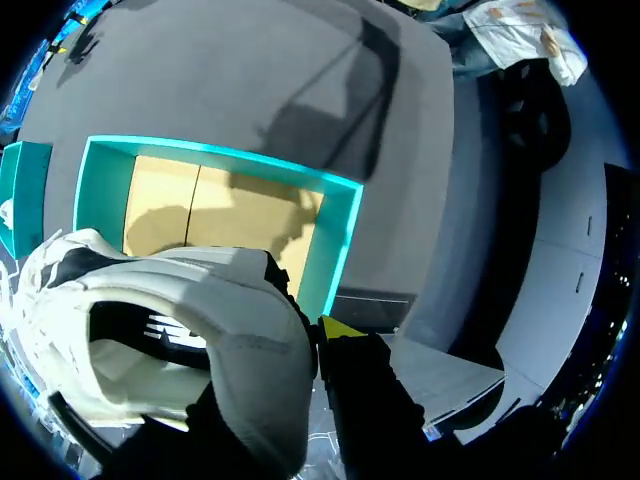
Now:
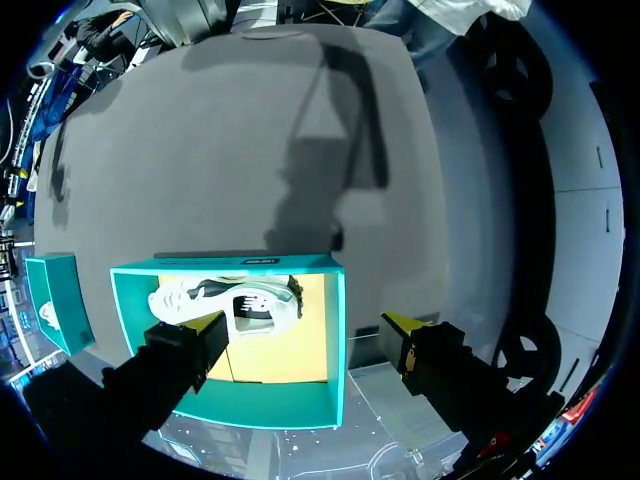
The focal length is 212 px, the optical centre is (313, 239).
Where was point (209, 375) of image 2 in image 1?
hidden
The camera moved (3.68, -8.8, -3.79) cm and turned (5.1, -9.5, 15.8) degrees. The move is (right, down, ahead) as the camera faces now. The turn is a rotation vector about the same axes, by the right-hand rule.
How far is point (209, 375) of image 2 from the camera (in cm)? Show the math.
Same point in image 1: hidden, so can't triangulate
Depth ≈ 37.3 cm
